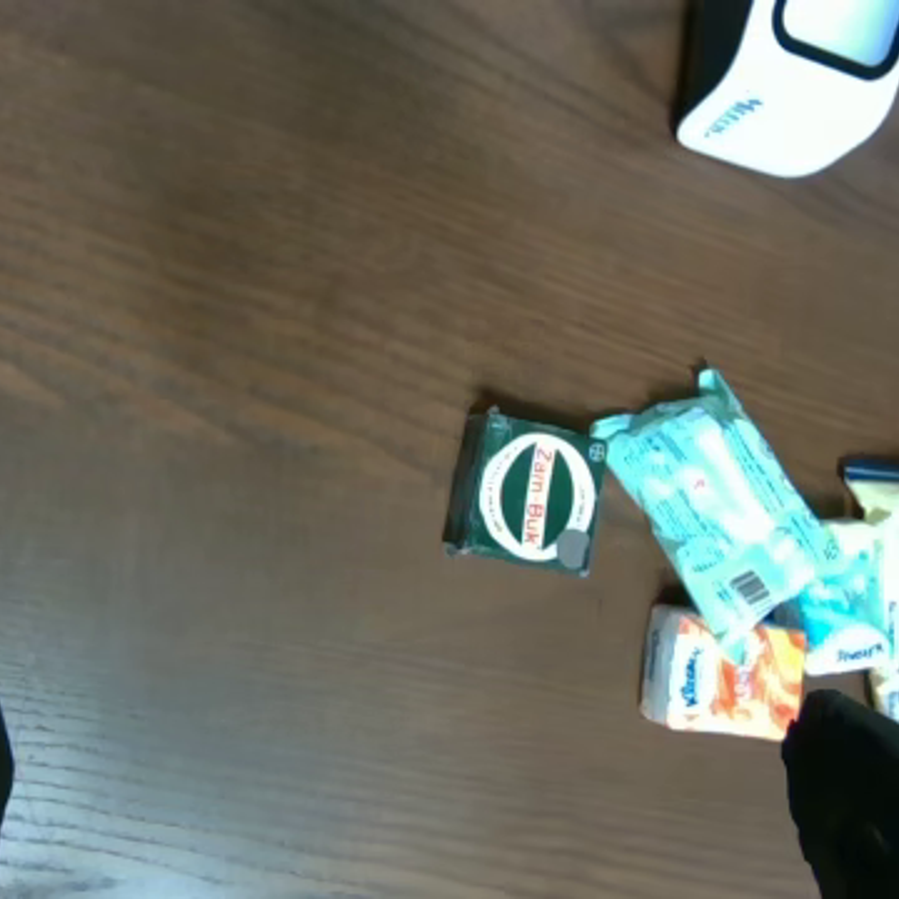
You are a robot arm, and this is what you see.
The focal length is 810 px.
left or right from the gripper to the dark green packet at x=530, y=465 = right
the small blue-green packet at x=747, y=545 horizontal offset from tool tip = 16 centimetres to the right
TCP advance needed to reach the small blue-green packet at x=747, y=545 = 25 centimetres
